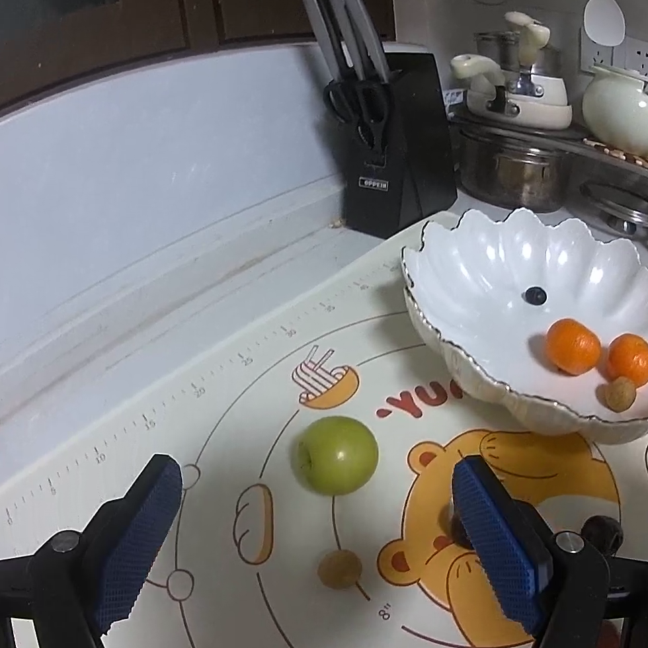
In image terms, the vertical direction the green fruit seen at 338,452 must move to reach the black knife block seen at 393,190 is up.
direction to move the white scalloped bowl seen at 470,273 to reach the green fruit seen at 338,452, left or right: left
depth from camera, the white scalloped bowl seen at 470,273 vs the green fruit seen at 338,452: farther
